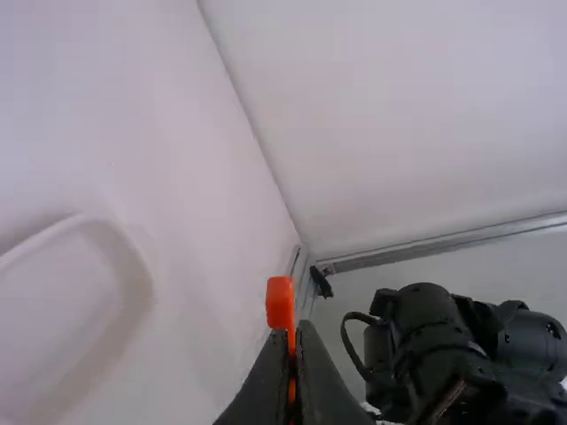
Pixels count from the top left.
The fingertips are 12 inches off the tabletop.
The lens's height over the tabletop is 14 inches.
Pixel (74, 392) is 1 inch above the tabletop.
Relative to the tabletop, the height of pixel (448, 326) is 14 inches.
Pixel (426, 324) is 13 inches above the tabletop.
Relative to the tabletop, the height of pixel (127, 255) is 1 inch.
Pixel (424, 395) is 13 inches above the tabletop.
